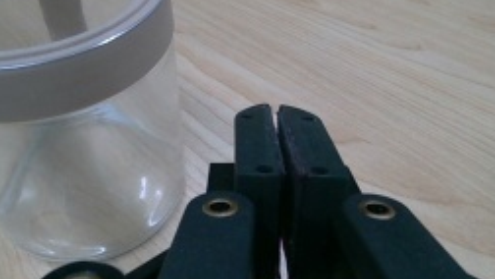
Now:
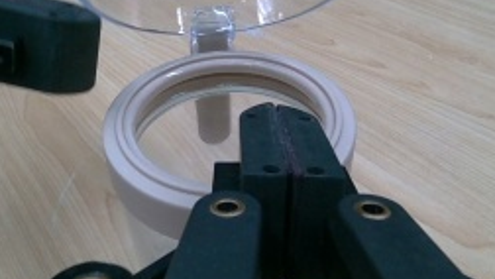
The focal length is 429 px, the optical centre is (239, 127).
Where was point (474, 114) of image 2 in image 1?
[357, 26]
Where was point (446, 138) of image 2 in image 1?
[327, 48]
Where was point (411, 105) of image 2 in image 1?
[297, 18]
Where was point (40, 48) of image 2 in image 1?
out of view
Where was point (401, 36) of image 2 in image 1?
out of view
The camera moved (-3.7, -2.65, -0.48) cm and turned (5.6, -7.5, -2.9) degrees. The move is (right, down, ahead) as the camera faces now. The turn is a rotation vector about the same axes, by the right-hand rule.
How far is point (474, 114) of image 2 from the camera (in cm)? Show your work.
In image 1: (357, 26)
Lens distortion: small
Without the rotation = (357, 26) rotated by (-5.6, 7.5, 2.9) degrees = (421, 73)
Parallax in x = 421 - 474 = -53 px
Pixels from centre = 421 - 239 = 182 px
Depth = (focal length * move right - pixels from centre * move ahead) / parallax = (429 * (-3.7) - 182 * (-0.48)) / (-53) = (-1587.3 - (-87.36)) / (-53) = -1499.94 / (-53) = 28.3 cm
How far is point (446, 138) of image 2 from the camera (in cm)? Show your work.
In image 1: (327, 48)
Lens distortion: small
Without the rotation = (327, 48) rotated by (-5.6, 7.5, 2.9) degrees = (389, 95)
Parallax in x = 389 - 446 = -57 px
Pixels from centre = 389 - 239 = 150 px
Depth = (focal length * move right - pixels from centre * move ahead) / parallax = (429 * (-3.7) - 150 * (-0.48)) / (-57) = (-1587.3 - (-72)) / (-57) = -1515.3 / (-57) = 26.6 cm
